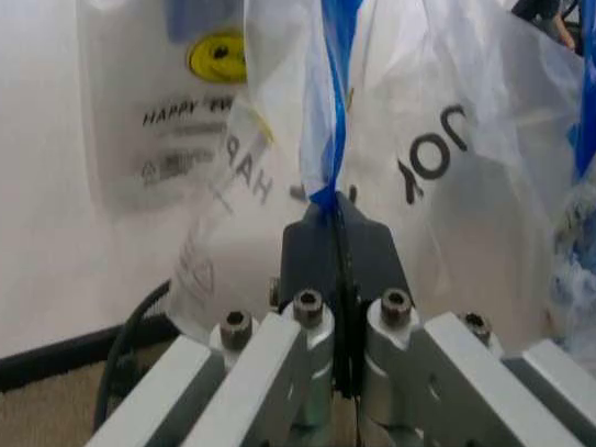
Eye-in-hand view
Check whether the distance from the camera to point x=233, y=36 exceeds 30 cm. (yes/no)
Yes.
Check whether the distance from the camera to point x=311, y=321 exceeds 20 cm. (yes/no)
No.
Check whether the distance from the camera to point x=256, y=388 exceeds 4 cm. (yes/no)
Yes.
Check whether the distance from the camera to point x=195, y=119 exceeds 30 cm. (yes/no)
Yes.
Check whether the distance from the camera to point x=42, y=62 exceeds 78 cm. (yes/no)
No.
Check whether the distance from the camera to point x=30, y=227 exceeds 94 cm. (yes/no)
No.
For this image, determine the depth of point x=55, y=113. Measure in cm.
39.6
